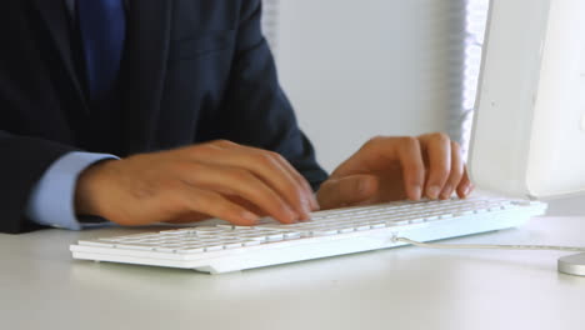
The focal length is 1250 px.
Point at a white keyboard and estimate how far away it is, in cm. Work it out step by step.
Position in the image: (310, 236)
Opposite edges: (74, 255), (543, 210)
Apparent size = sqrt((543 - 74)^2 + (255 - 210)^2) = 471 px
Actual size: about 36.0 cm
Depth = focal length * actual size / apparent size = 1250 * 36.0 / 471 = 95.5 cm
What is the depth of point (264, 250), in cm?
90.8
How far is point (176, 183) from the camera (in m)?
1.070
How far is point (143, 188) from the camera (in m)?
1.089
